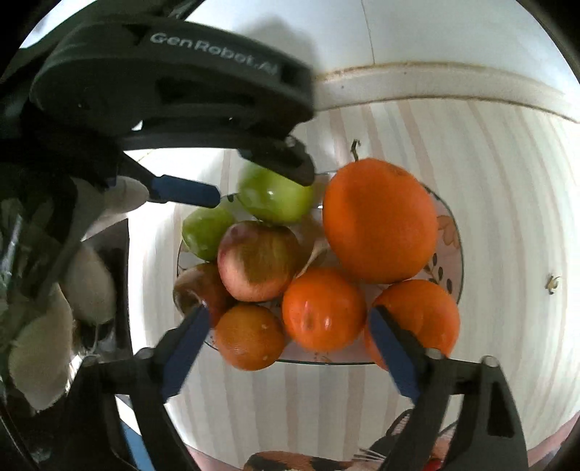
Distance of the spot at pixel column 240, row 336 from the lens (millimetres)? 149 millimetres.
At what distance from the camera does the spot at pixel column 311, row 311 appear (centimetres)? 13.3 centimetres.
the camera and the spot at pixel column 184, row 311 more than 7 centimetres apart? Yes.
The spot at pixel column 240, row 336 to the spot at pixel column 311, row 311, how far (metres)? 0.057 metres.
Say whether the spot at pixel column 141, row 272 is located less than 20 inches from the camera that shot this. Yes.
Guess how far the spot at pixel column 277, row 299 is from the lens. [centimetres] 17.1 centimetres.
